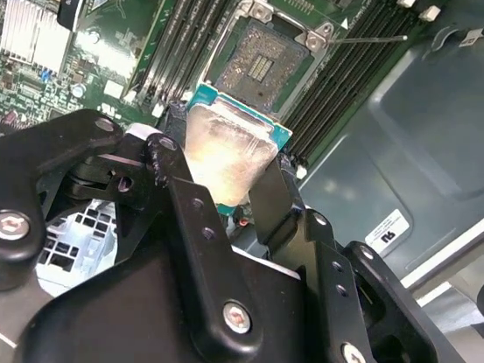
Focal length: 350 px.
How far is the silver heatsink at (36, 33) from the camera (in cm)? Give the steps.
Actual size ≈ 4.4 cm
Endpoints: (4, 23), (67, 44)
Size in the image = √((67 − 4)² + (44 − 23)²) = 66 px
Distance from the camera = focal length × actual size ÷ size in the image = 350 × 4.4 ÷ 66 = 23.3 cm
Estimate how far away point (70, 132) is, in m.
0.093
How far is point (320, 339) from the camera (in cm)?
6.9
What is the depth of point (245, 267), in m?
0.085
